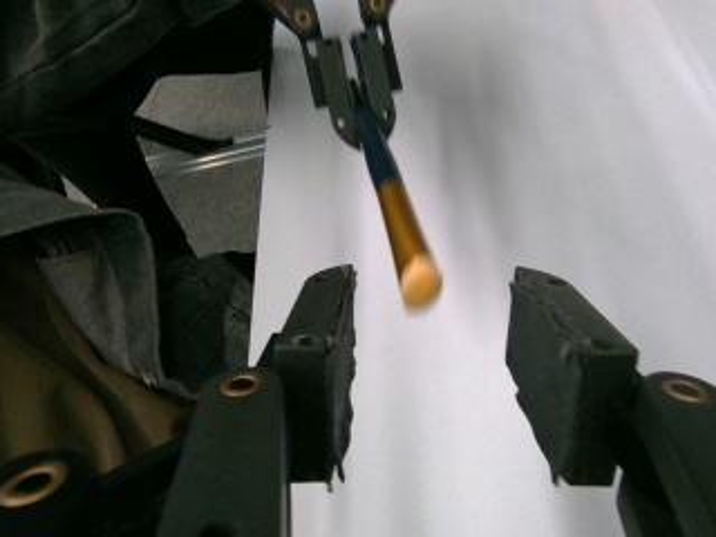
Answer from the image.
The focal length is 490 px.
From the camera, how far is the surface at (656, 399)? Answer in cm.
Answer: About 6.2 centimeters.
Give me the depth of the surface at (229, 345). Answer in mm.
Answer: It's about 339 millimeters away.
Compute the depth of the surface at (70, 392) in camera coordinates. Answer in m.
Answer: About 0.303 meters.
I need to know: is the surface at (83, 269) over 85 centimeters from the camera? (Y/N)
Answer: N.
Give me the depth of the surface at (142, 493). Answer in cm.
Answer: 6.4 centimeters from the camera.
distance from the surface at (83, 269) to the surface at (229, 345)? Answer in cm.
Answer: Best guess: 11.2 centimeters.
